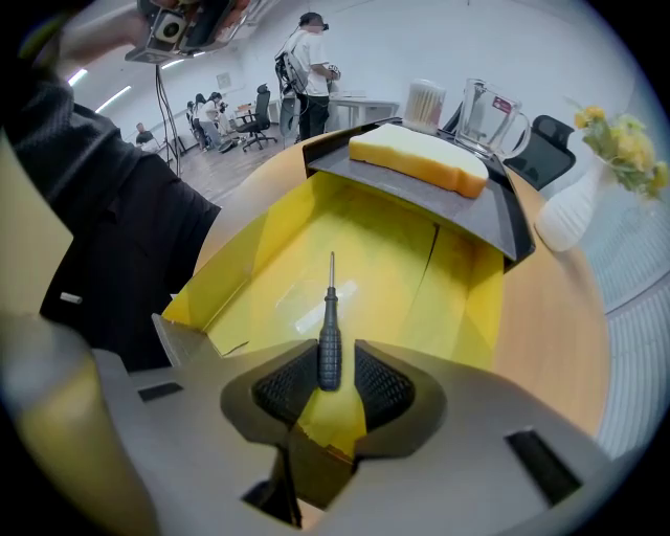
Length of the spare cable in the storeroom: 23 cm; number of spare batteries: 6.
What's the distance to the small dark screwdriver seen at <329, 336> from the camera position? 4.2 inches, roughly.
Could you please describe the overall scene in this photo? A gripper is positioned over a round wooden table, with a dark-handled screwdriver between its jaws and an open yellow container beneath. A dark tray holding a bread-shaped item, a clear mug and a vase of yellow flowers are also on the table. Several people and office chairs can be seen in the bright room behind.
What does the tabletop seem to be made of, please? The tabletop seems to be made of wood or a wood-look material.
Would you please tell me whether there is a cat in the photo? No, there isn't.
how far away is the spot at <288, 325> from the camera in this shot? 4.7 inches, roughly.
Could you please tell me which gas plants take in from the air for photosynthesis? Carbon dioxide.
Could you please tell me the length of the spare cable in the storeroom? The spare cable is 23 cm long.
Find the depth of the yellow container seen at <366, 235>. That's 6.5 inches.
